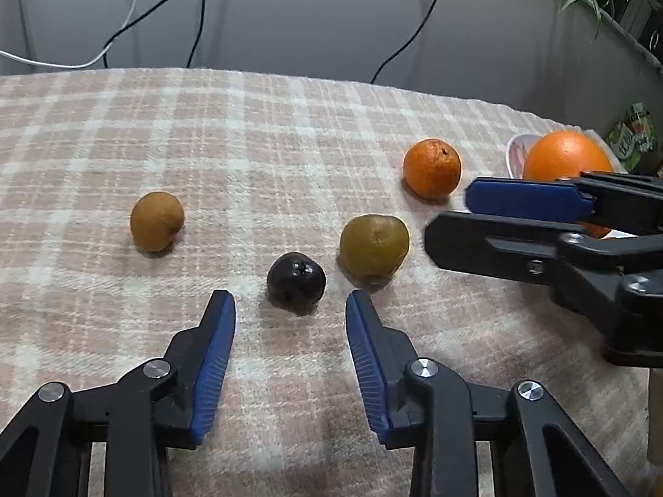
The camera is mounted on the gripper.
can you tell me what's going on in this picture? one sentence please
black and blue gripper fingers are over a checked cloth with several small round fruits on it, and there's a dish with more fruit off to the right.
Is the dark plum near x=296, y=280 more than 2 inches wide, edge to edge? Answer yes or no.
no
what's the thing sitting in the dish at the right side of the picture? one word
orange
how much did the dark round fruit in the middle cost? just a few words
can't tell from the photo
